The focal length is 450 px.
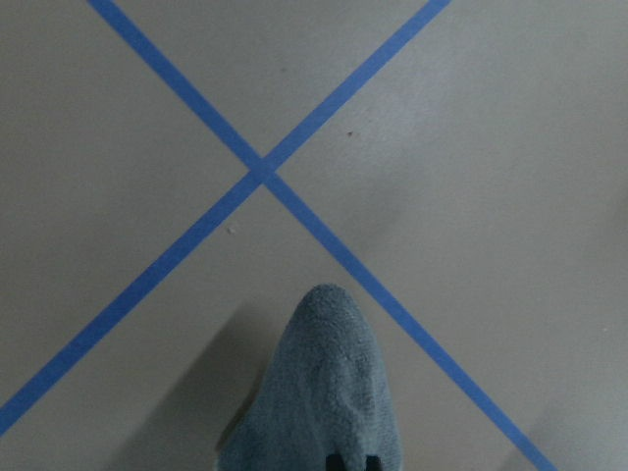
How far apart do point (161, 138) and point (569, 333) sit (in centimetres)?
31.2

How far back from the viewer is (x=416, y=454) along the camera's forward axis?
295 millimetres

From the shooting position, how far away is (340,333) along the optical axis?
7.69 inches

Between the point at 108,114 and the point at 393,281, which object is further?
the point at 393,281

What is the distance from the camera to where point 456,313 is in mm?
305

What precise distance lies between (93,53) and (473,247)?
0.846ft

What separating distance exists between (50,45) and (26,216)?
0.09 meters

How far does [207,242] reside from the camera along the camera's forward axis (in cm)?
25.5

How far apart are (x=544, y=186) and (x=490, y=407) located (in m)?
0.16

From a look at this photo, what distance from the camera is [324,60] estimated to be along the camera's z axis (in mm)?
278

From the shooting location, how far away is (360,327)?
205 mm

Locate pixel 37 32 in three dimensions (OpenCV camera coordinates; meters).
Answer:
(-0.141, -0.103, 0.230)

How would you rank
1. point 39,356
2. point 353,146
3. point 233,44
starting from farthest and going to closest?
point 353,146 > point 233,44 > point 39,356

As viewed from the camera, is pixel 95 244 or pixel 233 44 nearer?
pixel 95 244

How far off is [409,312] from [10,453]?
0.23 m

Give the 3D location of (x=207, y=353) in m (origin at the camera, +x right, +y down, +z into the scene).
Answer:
(-0.060, 0.067, 0.255)

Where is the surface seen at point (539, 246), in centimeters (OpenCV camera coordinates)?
(16.2, 0.9, 32.7)

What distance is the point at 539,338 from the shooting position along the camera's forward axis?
1.072 feet

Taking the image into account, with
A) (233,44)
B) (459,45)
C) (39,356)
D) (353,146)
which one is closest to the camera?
(39,356)

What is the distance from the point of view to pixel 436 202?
11.86 inches

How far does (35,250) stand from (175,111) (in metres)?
0.10

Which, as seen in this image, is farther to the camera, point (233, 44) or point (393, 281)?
point (393, 281)

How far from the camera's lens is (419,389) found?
0.973 ft
